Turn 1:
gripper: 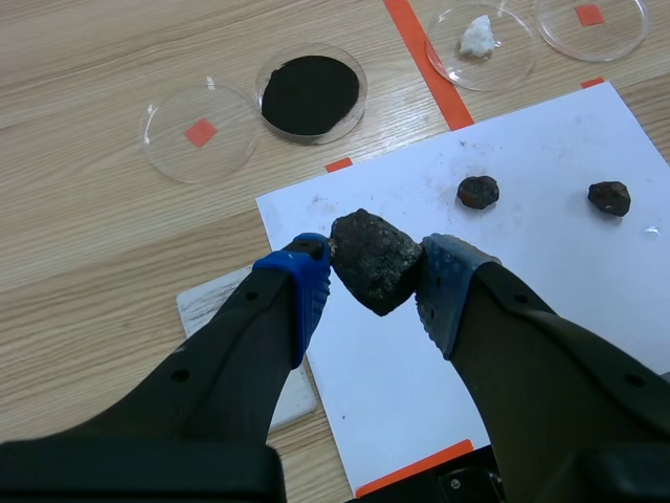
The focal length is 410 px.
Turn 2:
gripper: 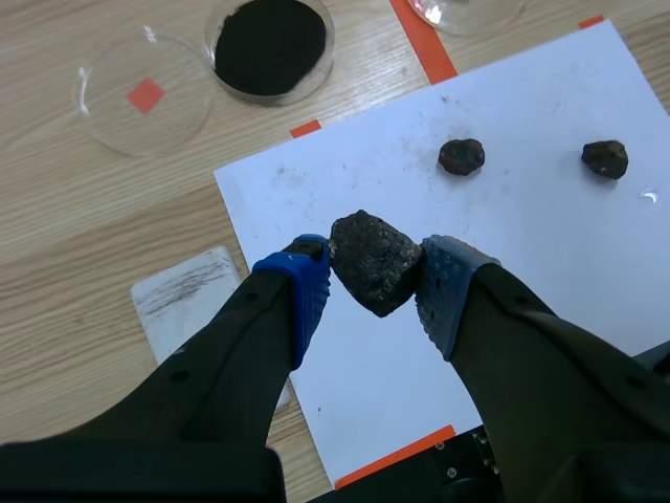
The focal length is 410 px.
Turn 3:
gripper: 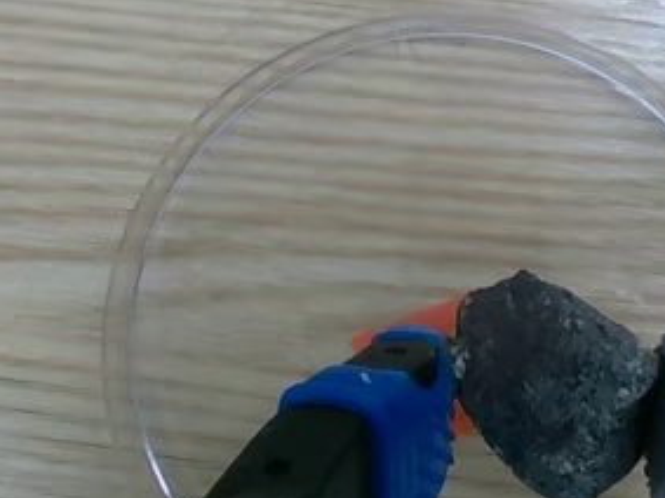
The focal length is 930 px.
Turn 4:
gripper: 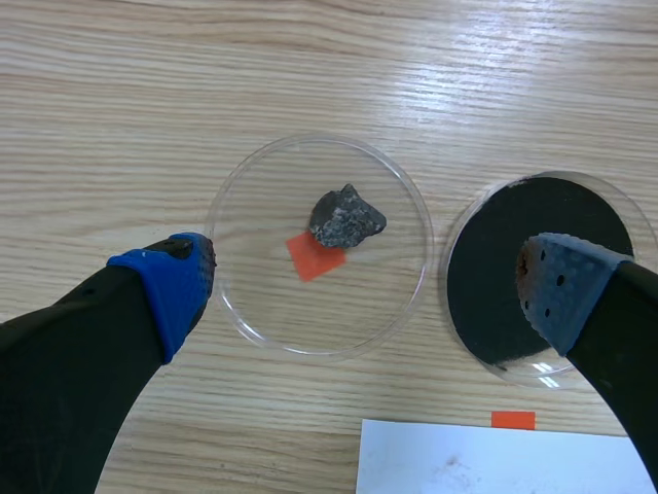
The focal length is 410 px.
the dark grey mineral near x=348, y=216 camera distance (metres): 0.168
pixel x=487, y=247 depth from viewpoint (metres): 0.175
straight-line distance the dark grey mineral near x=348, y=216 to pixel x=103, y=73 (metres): 0.121
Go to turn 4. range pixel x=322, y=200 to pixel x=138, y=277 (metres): 0.102
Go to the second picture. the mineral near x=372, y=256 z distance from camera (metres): 0.138
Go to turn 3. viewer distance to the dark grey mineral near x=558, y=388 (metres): 0.132
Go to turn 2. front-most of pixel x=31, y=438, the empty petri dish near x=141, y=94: pixel x=31, y=438
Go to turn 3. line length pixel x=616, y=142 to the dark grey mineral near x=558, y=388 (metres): 0.037
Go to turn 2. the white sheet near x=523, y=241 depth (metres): 0.254
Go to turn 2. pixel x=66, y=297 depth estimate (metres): 0.255
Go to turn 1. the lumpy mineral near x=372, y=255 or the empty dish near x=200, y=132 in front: lumpy mineral
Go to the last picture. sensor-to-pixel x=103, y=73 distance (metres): 0.171
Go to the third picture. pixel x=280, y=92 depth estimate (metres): 0.139
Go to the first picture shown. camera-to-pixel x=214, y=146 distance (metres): 0.321
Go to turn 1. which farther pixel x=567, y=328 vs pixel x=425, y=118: pixel x=425, y=118
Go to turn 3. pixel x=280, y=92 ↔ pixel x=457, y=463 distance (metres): 0.060
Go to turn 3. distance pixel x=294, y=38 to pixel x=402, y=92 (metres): 0.017
